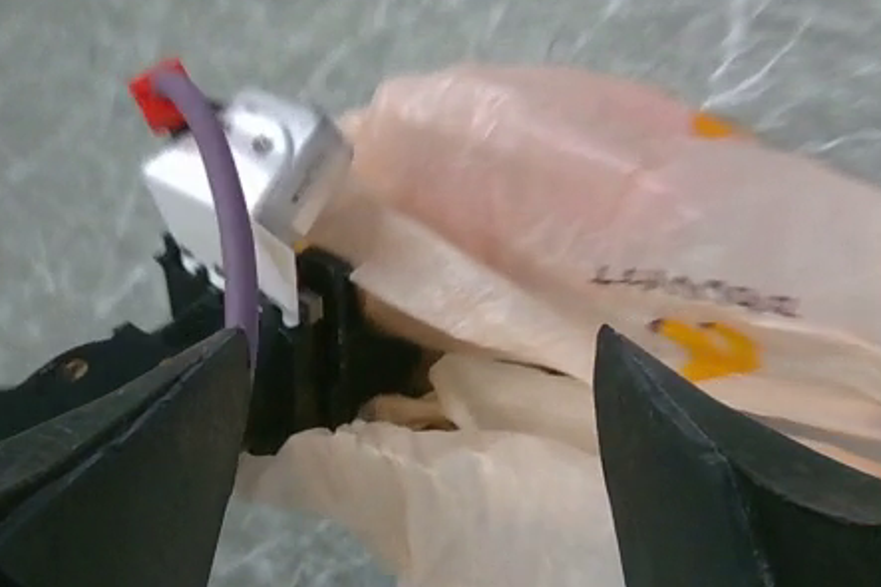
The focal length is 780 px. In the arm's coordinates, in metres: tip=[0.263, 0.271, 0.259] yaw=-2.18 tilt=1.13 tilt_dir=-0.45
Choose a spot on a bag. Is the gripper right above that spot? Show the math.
Bag: at (524, 207)
Going straight down, the gripper lands at: (561, 391)
Offset right in the image ≈ -0.012 m
Offset up in the image ≈ 0.067 m
Image right, in the arm's axes = (cos(yaw), sin(yaw)) = (cos(-2.18), sin(-2.18)) = (-0.572, -0.820)
Image up, in the arm's axes = (-sin(yaw), cos(yaw)) = (0.820, -0.572)
Move = offset right × image right + offset up × image up = -0.012 × (-0.572, -0.820) + 0.067 × (0.820, -0.572) = (0.062, -0.028) m
New position = tip + move = (0.263, 0.271) + (0.062, -0.028) = (0.325, 0.243) m
Distance to move = √(0.062² + (-0.028)²) = 0.068 m
Lined up (within 0.02 m)? 0.068 ≥ 0.02, so no
